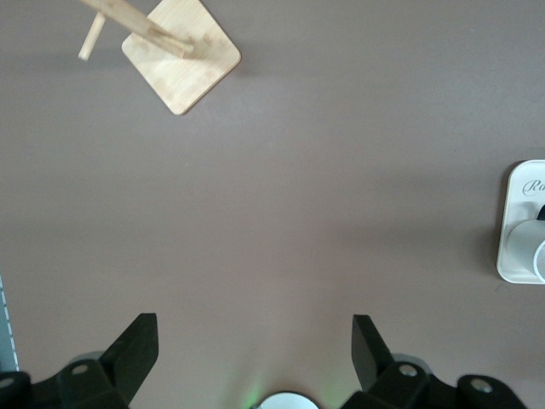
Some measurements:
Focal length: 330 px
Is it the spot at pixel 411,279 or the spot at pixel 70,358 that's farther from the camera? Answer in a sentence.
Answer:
It's the spot at pixel 70,358.
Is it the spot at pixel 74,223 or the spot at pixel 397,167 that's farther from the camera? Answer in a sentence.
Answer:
It's the spot at pixel 74,223.
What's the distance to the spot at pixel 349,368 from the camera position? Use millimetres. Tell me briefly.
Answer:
Around 678 millimetres.
